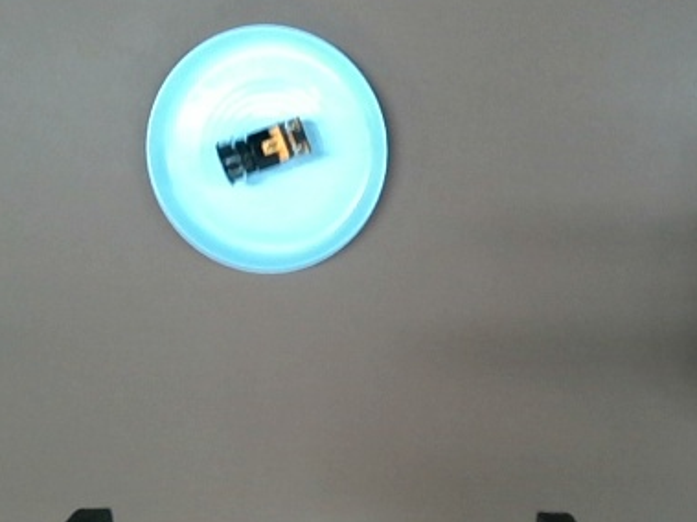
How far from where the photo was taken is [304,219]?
0.565m

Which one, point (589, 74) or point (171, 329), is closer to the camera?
point (589, 74)

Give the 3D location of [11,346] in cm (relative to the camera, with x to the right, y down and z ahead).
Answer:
(-28.4, 7.2, 60.6)

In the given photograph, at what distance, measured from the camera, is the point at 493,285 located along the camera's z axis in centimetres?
57.0

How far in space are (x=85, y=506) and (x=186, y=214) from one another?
278 mm

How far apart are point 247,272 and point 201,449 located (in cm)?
16.0

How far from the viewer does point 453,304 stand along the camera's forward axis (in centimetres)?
57.4

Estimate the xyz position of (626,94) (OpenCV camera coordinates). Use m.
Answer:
(0.212, -0.127, 0.541)

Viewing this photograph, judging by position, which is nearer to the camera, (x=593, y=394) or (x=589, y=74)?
(x=589, y=74)

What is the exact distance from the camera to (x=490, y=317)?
574 mm

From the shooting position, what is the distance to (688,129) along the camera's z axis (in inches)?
21.31

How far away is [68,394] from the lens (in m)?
0.609

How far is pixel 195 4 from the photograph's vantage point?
21.81 inches

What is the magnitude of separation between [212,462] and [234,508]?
1.80 inches

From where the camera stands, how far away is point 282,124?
0.528 metres

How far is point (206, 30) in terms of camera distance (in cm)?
55.6

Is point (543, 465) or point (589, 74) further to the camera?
point (543, 465)

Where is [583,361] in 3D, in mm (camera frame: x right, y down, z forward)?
(192, 82, 574)

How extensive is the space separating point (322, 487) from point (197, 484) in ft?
0.355

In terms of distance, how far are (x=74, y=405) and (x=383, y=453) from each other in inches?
10.48

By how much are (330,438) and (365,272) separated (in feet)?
0.475
